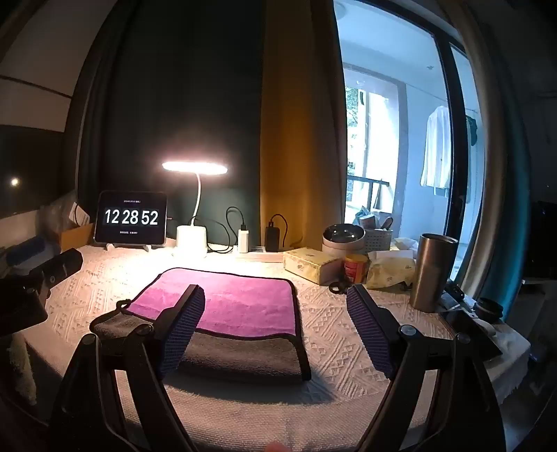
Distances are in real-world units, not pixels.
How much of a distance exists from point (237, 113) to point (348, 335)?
0.635 m

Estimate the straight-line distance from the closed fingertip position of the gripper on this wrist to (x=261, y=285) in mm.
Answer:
333

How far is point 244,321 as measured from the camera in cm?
31.5

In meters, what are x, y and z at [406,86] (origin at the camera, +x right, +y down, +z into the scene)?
(1.575, -1.698, 1.801)

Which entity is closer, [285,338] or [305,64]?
[285,338]

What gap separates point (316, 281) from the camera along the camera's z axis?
1.558 feet

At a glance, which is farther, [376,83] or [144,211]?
[376,83]

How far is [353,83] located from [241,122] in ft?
6.780

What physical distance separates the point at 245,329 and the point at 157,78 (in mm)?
803

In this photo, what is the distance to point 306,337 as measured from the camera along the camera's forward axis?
0.293 metres

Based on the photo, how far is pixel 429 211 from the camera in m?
2.020

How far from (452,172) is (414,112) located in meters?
1.617

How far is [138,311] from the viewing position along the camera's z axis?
28.3 cm

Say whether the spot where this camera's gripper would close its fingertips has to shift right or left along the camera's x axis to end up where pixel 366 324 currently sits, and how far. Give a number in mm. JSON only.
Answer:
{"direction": "right", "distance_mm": 41}

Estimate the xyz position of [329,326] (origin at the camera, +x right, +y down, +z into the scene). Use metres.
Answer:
(0.088, 0.163, 0.319)

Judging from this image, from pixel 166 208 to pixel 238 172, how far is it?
261 mm

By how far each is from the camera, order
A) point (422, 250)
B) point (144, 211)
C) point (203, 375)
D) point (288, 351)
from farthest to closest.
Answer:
1. point (144, 211)
2. point (422, 250)
3. point (288, 351)
4. point (203, 375)

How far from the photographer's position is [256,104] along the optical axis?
22.81 inches

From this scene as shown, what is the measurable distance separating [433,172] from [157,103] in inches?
80.53

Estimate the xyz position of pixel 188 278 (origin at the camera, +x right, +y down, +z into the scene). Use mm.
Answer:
(-193, 113, 440)

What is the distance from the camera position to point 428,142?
1.522m

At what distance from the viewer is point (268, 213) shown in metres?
0.677

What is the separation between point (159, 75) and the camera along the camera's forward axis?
20.82 inches

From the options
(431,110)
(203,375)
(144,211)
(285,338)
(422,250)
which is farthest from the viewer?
(431,110)

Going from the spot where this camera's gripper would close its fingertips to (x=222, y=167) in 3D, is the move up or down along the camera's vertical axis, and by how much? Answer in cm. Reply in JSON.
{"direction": "up", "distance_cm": 17.7}

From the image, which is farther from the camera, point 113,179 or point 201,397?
point 113,179

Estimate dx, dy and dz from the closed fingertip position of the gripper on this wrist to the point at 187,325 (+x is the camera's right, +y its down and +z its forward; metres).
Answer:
(-0.042, 0.009, -0.043)
